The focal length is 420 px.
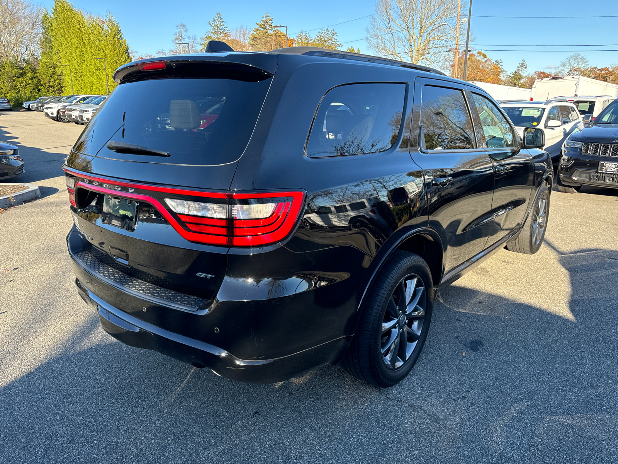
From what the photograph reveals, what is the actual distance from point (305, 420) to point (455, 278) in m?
1.63

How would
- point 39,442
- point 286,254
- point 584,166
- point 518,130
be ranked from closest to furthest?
point 286,254, point 39,442, point 584,166, point 518,130

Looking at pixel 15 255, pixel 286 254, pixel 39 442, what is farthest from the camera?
pixel 15 255

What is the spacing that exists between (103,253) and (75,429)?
0.94 metres

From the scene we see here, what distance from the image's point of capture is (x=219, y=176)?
1.76 m

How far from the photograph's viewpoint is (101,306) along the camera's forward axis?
7.64 feet

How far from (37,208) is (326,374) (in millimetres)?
6211

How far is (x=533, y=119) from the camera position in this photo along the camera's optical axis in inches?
408

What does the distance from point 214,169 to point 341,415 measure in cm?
153

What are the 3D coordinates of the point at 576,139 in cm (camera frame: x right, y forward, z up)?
(495, 784, 171)

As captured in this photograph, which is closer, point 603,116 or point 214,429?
point 214,429

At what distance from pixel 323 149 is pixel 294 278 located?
2.12 ft

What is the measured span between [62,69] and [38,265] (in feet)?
206

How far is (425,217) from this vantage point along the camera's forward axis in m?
2.56

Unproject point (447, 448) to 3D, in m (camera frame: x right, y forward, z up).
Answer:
(0.70, 2.13, -1.09)

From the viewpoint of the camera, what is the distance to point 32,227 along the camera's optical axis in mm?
5777

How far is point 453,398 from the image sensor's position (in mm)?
2504

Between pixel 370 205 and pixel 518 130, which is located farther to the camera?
pixel 518 130

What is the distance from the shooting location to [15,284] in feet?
13.1

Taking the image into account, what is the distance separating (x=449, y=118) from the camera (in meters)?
3.04

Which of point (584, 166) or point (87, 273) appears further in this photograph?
point (584, 166)

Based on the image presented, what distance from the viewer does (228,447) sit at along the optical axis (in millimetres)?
2131

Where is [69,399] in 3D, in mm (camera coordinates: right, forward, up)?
(-1389, 2459, -970)
